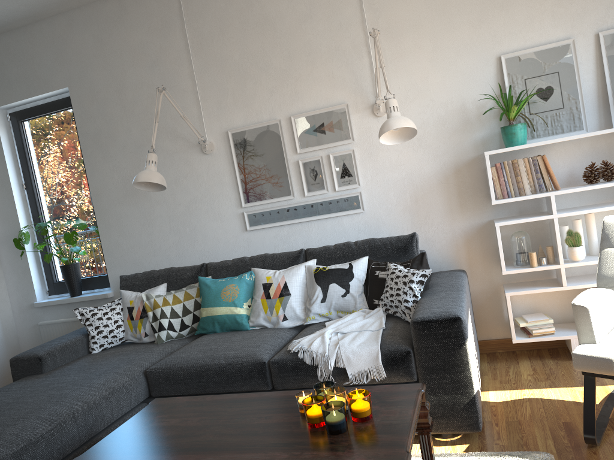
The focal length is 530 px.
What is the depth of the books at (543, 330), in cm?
308.3
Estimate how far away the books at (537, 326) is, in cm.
308.6
